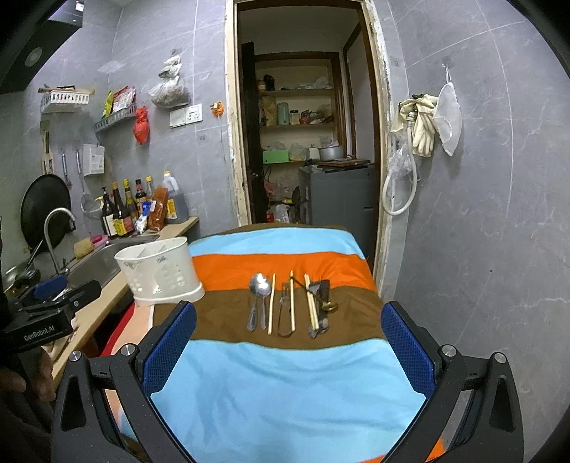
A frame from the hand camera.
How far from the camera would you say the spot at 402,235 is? Approx. 1.050 metres.
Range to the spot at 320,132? Approx. 2.091 metres.
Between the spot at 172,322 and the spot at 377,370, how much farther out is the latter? Approx. 0.161 metres.
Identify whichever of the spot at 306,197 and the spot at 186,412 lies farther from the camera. The spot at 306,197.
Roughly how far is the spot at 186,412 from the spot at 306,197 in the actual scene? Approx. 1.500 metres.
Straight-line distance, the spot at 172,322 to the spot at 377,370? Approx. 0.279 metres.
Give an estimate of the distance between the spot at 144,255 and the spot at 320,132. Approx. 2.153 metres.
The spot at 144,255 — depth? Approx. 0.417 metres.
